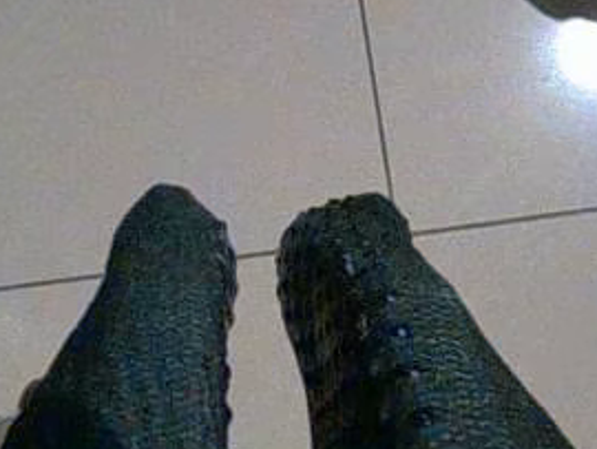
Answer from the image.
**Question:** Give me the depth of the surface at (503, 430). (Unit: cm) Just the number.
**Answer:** 6.6

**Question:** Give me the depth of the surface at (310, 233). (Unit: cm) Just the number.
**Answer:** 9.3

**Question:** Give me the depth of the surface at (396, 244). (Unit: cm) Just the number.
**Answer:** 8.6

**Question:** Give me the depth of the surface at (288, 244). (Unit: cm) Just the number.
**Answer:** 10.2

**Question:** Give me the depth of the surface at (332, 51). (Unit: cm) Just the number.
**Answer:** 66.0

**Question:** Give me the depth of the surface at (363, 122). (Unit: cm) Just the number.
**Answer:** 66.1

